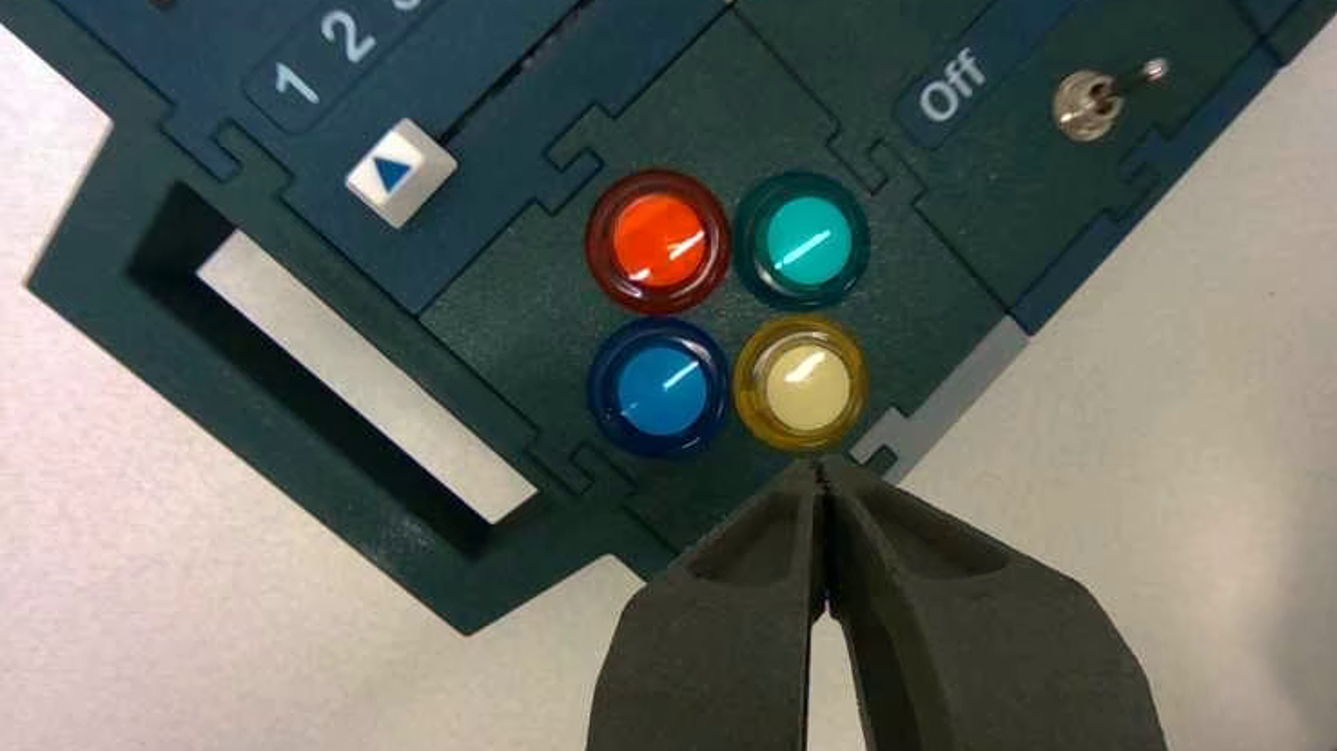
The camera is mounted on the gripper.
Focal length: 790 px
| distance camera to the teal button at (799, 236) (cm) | 17.7 |
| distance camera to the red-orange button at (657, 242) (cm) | 17.2 |
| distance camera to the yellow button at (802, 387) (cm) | 18.1 |
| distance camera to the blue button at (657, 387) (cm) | 17.5 |
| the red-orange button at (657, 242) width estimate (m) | 0.032 |
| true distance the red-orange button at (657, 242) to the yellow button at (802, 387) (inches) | 1.8 |
